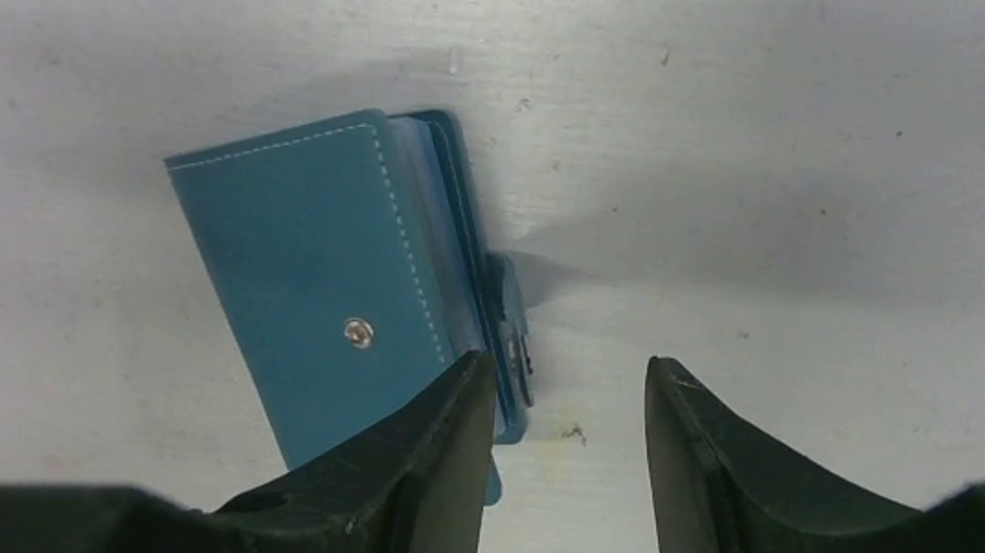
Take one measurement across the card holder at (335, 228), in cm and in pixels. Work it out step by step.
Actual size: about 7.1 cm
Opposite edges: (237, 340), (482, 245)
Apparent size = sqrt((482 - 237)^2 + (340 - 245)^2) = 263 px
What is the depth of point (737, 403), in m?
0.216
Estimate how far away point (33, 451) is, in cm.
25.1
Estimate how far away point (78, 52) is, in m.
0.195
